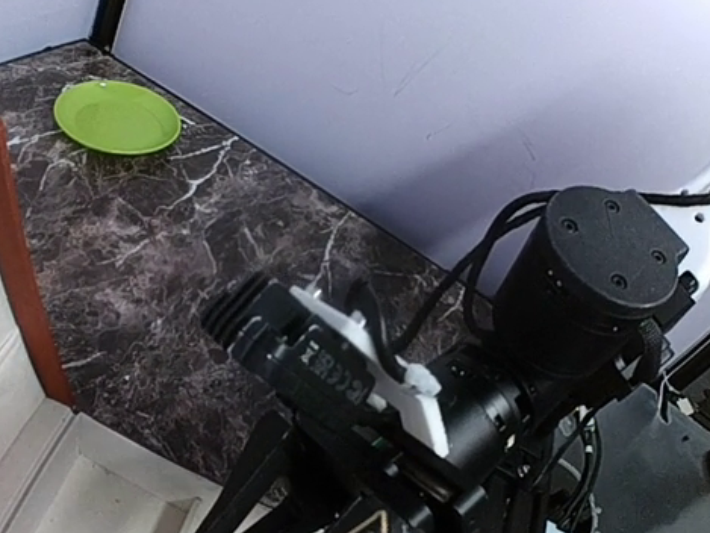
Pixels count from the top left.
Range to the spot at pixel 194,271 in inches? Number only.
17.8
What's the range from the camera to the spot at pixel 8,117 in inches? Number only.
18.4
i need the depth for the spot at pixel 147,303
Measure in inches. Number only.
15.9
How much is the distance from the spot at pixel 194,271 to the spot at pixel 147,303 in inches? Number only.
2.4
How far is the spot at pixel 126,409 from me, looking through this camera in inches? Number only.
13.1
Find which of the spot at pixel 553,358 and the spot at pixel 647,361 lies farther from the camera.
spot at pixel 647,361
Guess how far the spot at pixel 380,414 is from the lens. Measure in inches. Number only.
6.6
